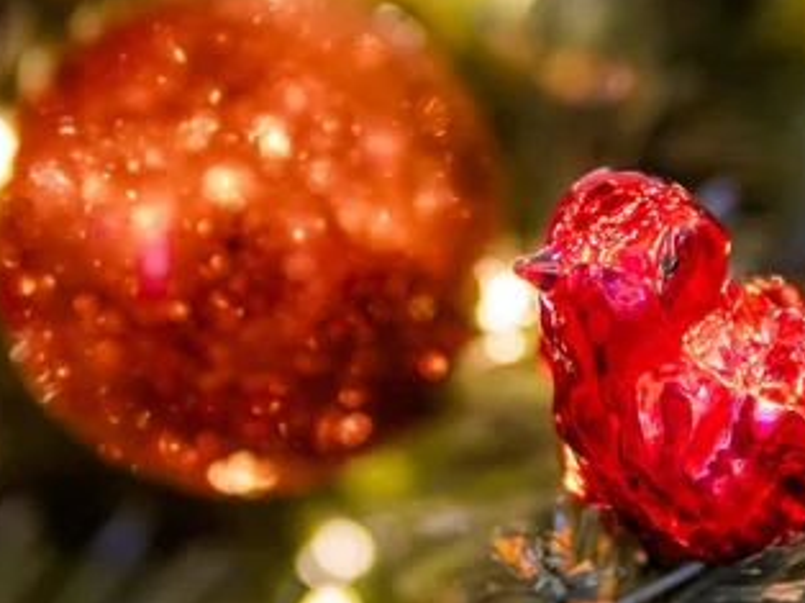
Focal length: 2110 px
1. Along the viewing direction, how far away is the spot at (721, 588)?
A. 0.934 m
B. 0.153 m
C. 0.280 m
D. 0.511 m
C.
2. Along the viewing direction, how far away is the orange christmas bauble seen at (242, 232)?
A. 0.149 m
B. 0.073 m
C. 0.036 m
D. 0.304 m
D.
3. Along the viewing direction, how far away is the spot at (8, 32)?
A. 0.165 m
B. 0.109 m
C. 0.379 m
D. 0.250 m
C.
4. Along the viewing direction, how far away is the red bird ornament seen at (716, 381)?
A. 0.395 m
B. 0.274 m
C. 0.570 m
B.
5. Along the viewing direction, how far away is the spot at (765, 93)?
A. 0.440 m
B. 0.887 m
A.
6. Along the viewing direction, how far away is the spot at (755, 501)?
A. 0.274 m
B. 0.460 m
A.
